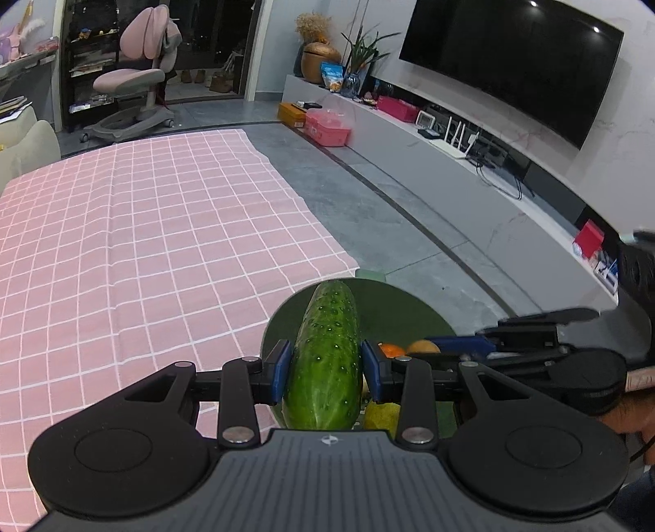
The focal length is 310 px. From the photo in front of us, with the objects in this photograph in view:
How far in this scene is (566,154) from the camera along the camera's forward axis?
1.06 meters

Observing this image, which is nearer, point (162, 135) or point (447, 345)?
point (447, 345)

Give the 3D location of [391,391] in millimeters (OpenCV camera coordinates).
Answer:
(21, 41, 101)

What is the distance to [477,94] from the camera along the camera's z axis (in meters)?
1.34

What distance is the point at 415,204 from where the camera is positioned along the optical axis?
156.2 cm

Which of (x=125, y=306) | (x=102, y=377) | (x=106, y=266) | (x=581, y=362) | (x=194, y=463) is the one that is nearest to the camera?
(x=194, y=463)

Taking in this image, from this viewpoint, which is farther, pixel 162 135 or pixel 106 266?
pixel 162 135

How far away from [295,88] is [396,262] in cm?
193.9

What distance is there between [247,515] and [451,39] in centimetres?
191.7

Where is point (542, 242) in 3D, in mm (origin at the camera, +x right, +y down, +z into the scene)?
(925, -139, 1113)

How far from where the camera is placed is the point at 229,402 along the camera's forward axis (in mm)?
74

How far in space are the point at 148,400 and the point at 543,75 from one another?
165.2 centimetres

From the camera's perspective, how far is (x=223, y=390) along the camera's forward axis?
81 mm

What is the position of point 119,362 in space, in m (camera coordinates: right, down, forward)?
(-0.219, 0.091, 0.253)

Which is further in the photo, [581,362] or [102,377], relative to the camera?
[102,377]

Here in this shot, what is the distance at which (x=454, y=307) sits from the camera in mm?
1057

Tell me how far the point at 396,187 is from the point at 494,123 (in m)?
0.68

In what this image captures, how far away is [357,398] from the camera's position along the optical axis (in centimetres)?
11.5

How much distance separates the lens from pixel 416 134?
1.55 metres

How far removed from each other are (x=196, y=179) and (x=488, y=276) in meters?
1.22

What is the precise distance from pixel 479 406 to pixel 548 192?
169.6 centimetres

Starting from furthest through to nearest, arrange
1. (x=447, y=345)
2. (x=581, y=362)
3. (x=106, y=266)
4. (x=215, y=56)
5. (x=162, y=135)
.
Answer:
(x=215, y=56) > (x=162, y=135) > (x=106, y=266) > (x=447, y=345) > (x=581, y=362)

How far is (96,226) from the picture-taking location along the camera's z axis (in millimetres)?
375
